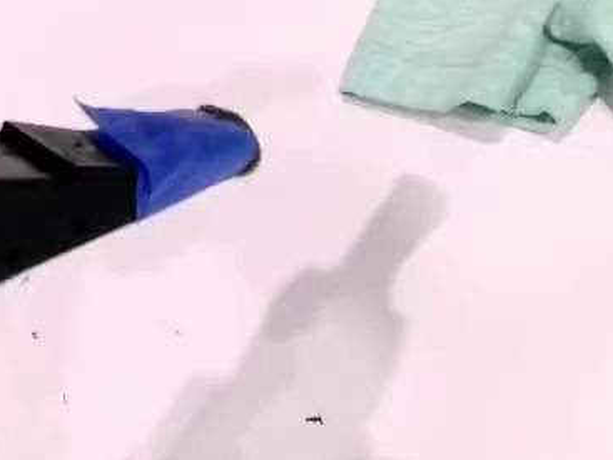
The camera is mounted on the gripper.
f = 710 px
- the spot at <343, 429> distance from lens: 7.1 in
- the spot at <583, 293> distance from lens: 5.9 in
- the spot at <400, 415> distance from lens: 6.7 in
